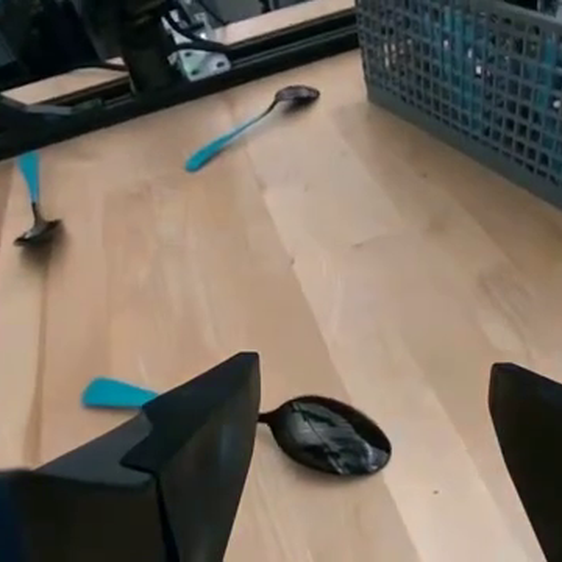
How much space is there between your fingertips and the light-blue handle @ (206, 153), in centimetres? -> 42.6 centimetres
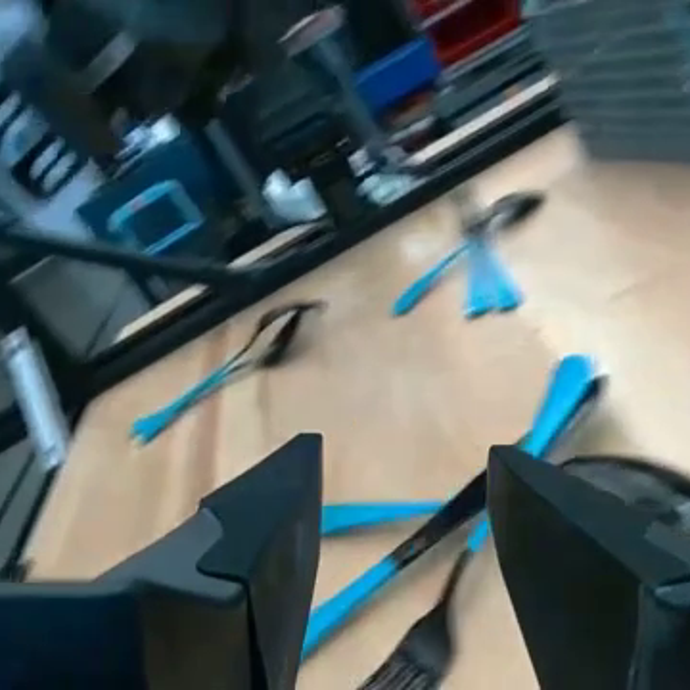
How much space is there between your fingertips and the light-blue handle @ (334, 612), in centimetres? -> 19.8 centimetres
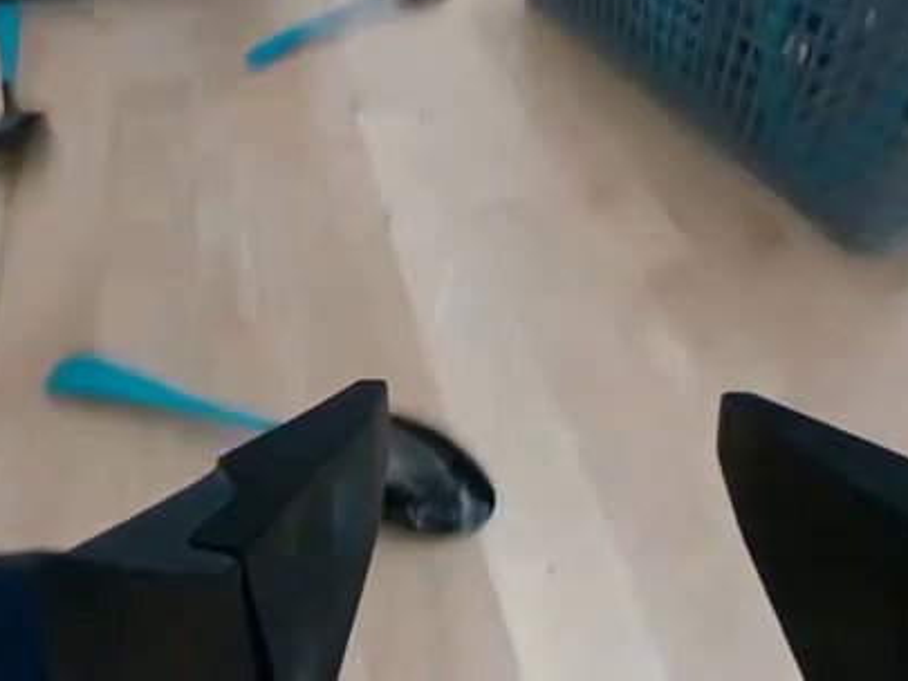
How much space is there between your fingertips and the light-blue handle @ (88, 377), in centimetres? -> 26.4 centimetres
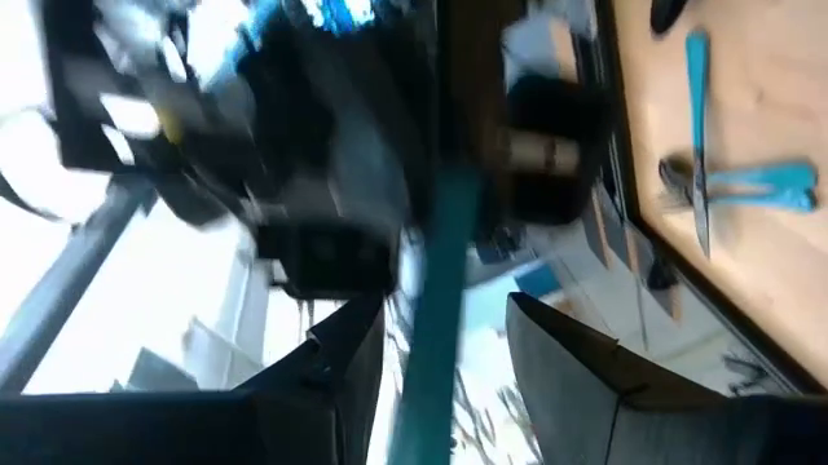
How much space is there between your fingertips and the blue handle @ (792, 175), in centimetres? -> 32.7 centimetres
